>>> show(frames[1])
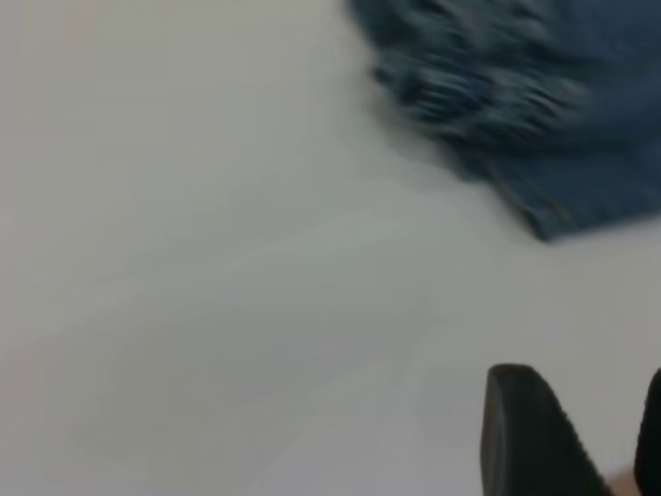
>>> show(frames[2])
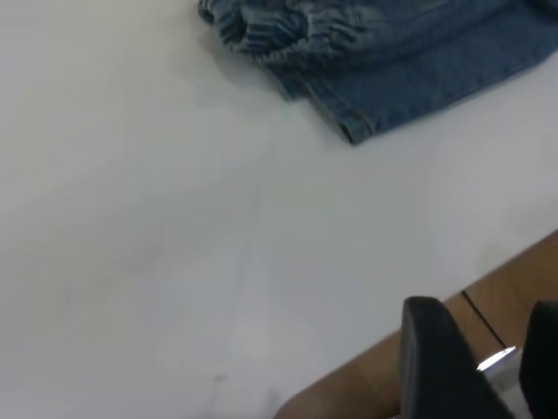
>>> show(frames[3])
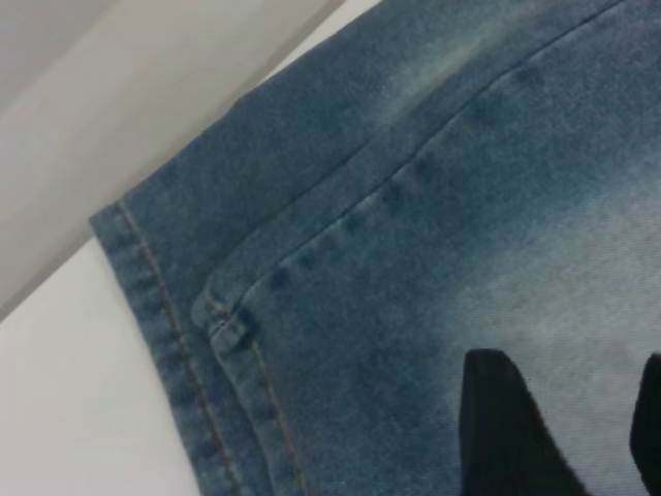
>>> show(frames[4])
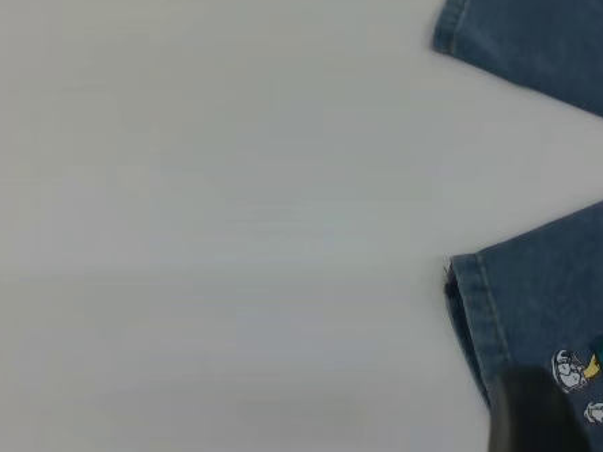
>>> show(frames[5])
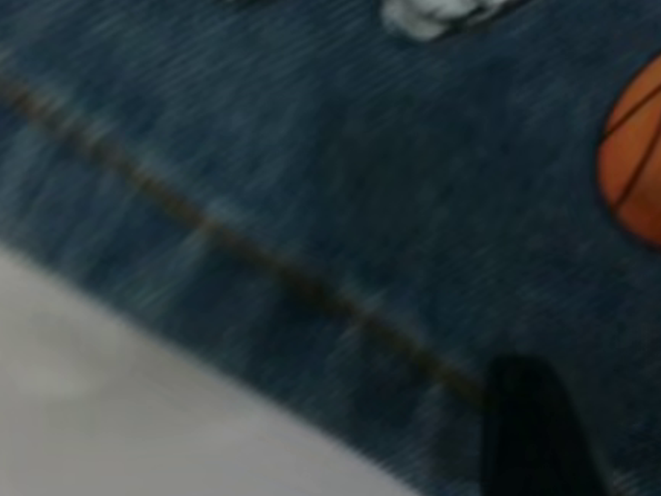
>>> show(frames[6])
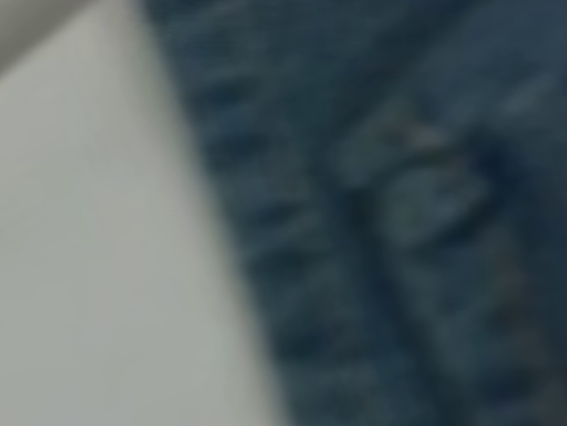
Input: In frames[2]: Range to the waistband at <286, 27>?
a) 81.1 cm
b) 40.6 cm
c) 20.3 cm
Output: b
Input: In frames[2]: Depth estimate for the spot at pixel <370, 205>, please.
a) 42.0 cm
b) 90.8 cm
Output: a
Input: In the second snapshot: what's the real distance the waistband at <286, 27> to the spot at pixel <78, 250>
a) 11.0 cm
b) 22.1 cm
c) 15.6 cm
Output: b
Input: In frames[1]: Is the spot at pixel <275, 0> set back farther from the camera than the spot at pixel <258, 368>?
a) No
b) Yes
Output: b
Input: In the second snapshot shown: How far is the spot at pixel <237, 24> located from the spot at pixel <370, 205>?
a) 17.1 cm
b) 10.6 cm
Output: a
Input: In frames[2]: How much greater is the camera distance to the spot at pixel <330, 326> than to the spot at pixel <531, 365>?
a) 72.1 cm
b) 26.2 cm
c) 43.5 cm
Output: b
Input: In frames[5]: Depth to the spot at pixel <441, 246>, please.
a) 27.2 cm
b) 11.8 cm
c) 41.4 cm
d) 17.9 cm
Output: b
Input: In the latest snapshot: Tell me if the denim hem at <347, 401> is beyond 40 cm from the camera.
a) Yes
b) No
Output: b
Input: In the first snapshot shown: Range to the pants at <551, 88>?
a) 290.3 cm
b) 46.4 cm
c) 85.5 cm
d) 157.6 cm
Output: b
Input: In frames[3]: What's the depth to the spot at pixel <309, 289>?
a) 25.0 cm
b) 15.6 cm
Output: a
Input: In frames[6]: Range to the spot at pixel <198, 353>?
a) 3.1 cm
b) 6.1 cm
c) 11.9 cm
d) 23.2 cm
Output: d
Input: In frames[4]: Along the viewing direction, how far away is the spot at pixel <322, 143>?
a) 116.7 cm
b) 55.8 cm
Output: b
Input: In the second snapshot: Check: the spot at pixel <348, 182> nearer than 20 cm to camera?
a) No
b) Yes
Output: a
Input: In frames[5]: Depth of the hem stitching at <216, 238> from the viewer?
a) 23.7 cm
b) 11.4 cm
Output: b
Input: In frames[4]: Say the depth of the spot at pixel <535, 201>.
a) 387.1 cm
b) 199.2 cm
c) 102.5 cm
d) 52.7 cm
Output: d
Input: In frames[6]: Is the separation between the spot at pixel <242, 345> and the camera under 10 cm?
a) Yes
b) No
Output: b
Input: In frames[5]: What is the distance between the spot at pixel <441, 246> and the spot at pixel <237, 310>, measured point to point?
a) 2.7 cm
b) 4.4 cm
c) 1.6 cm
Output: a
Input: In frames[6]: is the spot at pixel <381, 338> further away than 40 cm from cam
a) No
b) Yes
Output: a
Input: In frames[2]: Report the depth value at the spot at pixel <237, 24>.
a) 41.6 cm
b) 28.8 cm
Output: a
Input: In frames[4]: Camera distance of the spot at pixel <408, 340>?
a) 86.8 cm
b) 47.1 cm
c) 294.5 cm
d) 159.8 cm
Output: b
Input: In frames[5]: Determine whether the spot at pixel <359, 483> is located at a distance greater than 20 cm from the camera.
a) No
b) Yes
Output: a
